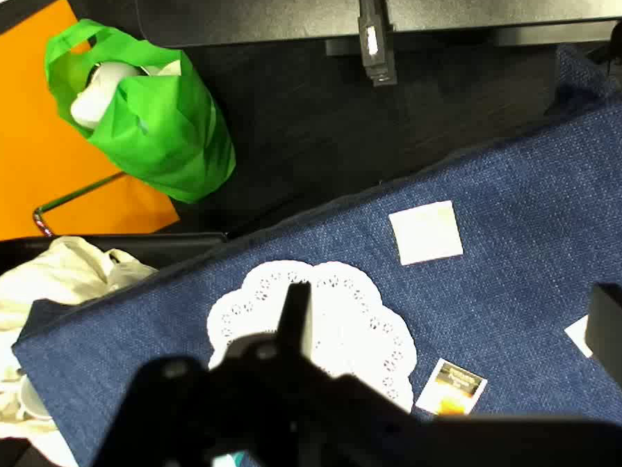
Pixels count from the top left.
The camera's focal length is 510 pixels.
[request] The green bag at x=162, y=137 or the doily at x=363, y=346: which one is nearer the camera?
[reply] doily
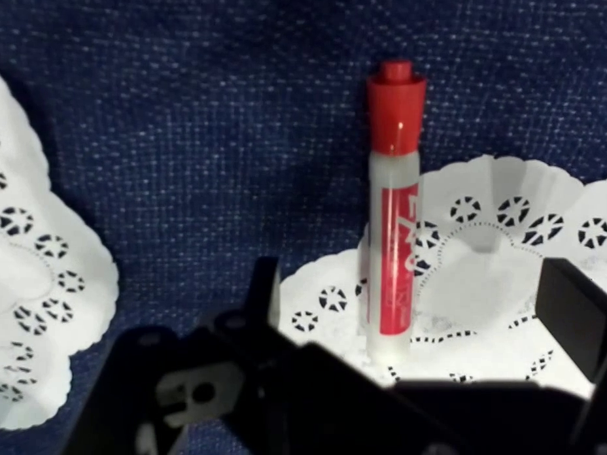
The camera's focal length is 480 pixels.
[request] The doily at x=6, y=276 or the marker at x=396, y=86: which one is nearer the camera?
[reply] marker
